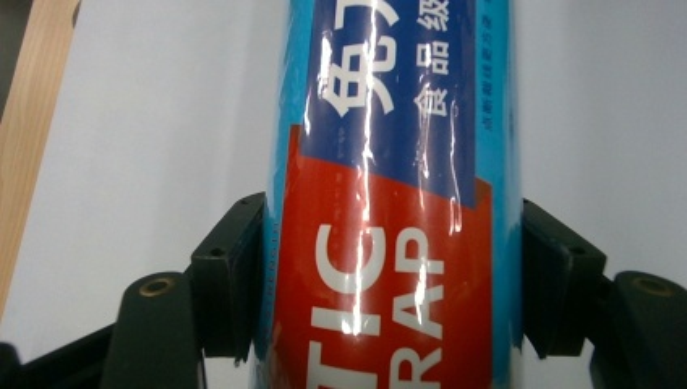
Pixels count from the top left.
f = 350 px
**Question:** From the camera, how far is the spot at (457, 315) in inches? Just the number.
**Answer:** 2.5

**Question:** From the camera, how far is the spot at (290, 299) in inches? Just the number.
**Answer:** 2.7

**Question:** Would you say the spot at (234, 17) is behind the spot at (438, 219), depth-wise, from the camera's view?
**Answer:** Yes

**Question:** how far is it the spot at (438, 219) to the spot at (162, 213)
Answer in inches. Just the number.
**Answer:** 9.5

**Question:** What's the depth to the spot at (162, 213) in inches? Just the number.
**Answer:** 10.1

**Question:** What is the distance between the camera and the spot at (373, 218) in inches? Just the number.
**Answer:** 2.6

**Question:** From this vantage point, how far off is the spot at (237, 175) in inches? Just the number.
**Answer:** 9.6

